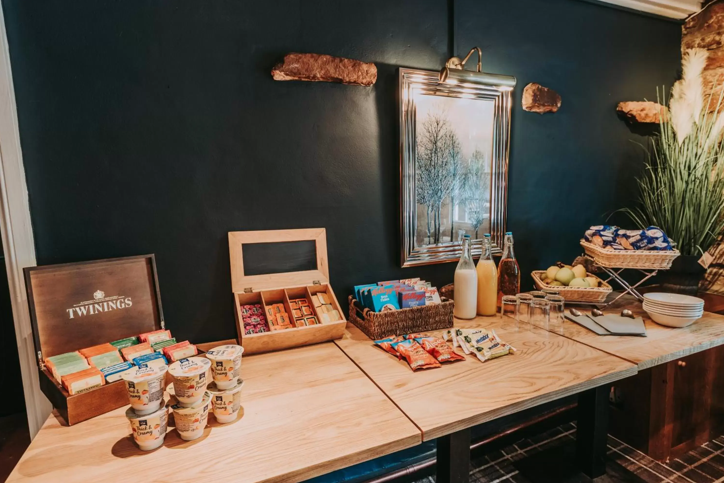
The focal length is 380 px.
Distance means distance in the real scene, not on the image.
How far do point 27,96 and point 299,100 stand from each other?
0.92 m

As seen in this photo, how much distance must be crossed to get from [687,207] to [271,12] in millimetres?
2325

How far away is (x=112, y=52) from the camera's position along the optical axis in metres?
1.33

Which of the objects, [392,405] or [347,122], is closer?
[392,405]

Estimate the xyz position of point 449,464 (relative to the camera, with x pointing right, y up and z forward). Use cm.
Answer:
(26, -66, 111)

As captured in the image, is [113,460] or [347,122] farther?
[347,122]

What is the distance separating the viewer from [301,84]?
5.24ft

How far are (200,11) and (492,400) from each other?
1.69m

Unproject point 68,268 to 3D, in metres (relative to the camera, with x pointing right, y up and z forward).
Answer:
(-0.94, -0.09, 1.21)

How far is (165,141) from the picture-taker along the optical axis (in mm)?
1423

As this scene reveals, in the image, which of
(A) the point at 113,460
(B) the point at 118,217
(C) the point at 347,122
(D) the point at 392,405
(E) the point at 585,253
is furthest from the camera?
(E) the point at 585,253

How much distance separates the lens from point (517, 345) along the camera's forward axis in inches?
56.4

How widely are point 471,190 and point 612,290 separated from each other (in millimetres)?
1174

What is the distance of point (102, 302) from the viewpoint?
4.12 ft

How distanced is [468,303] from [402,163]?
0.72 metres

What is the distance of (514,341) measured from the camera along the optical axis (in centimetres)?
147

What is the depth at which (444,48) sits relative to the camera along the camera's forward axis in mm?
1843

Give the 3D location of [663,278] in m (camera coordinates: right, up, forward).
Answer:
(1.66, -0.20, 2.06)

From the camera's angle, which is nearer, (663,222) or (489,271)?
(489,271)

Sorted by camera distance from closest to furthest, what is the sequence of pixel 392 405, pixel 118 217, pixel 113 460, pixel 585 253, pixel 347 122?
1. pixel 113 460
2. pixel 392 405
3. pixel 118 217
4. pixel 347 122
5. pixel 585 253

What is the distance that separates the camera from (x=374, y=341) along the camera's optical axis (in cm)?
148

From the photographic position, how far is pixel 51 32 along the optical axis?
49.7 inches

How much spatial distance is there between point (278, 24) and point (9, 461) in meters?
2.06
